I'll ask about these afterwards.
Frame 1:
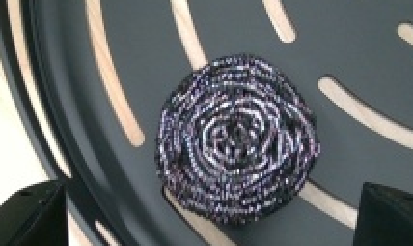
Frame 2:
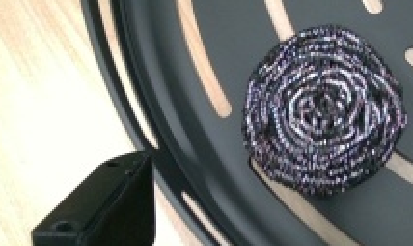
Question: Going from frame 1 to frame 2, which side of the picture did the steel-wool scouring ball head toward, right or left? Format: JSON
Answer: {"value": "right"}

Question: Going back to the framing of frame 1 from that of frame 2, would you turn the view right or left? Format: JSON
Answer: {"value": "right"}

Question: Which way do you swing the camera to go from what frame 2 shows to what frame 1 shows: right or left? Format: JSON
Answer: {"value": "right"}

